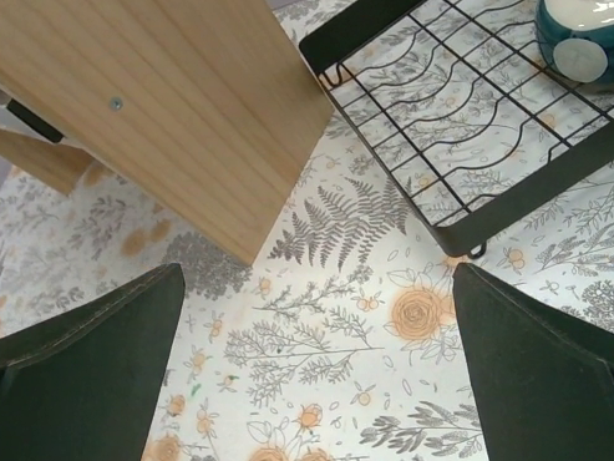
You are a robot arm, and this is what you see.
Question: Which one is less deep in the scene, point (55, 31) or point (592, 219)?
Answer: point (55, 31)

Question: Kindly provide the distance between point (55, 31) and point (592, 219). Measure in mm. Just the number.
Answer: 392

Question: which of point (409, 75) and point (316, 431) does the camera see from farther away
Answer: point (409, 75)

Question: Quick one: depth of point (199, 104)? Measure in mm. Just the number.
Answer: 399

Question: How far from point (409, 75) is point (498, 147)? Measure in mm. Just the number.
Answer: 128

